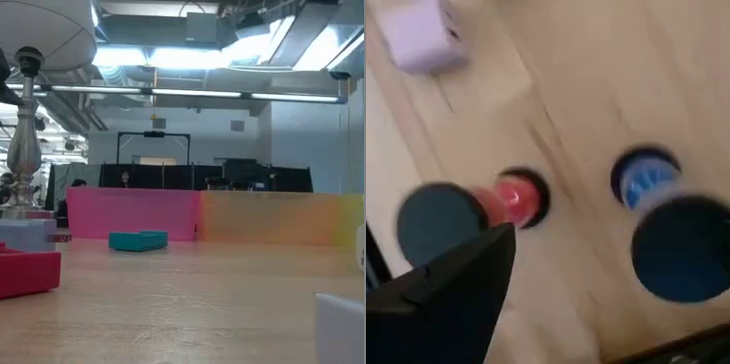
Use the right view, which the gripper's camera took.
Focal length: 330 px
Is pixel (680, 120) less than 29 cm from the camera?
yes
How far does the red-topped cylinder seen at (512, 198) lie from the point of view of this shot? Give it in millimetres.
207
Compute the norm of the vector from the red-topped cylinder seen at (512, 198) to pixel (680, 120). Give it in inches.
4.7
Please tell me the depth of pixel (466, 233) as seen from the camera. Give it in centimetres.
15.1
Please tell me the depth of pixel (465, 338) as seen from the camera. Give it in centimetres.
7.7
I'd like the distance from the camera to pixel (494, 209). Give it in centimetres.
16.7
